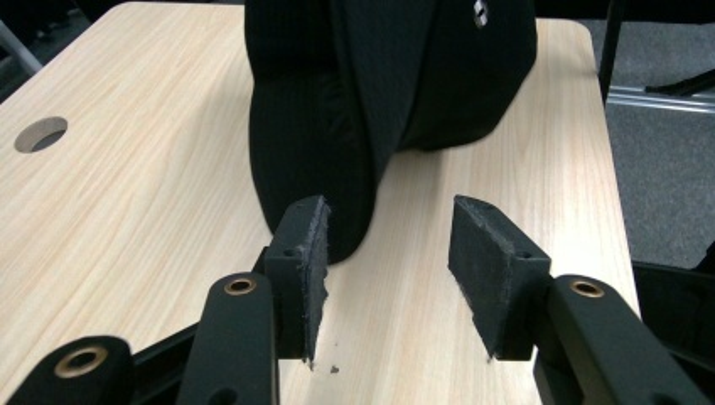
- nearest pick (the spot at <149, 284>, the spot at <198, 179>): spot at <149, 284>
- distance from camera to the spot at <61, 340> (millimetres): 237
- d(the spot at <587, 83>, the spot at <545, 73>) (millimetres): 38
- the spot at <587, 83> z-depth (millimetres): 338
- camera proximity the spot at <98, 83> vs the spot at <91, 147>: spot at <91, 147>
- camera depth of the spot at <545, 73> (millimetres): 350
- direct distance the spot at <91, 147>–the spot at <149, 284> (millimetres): 171
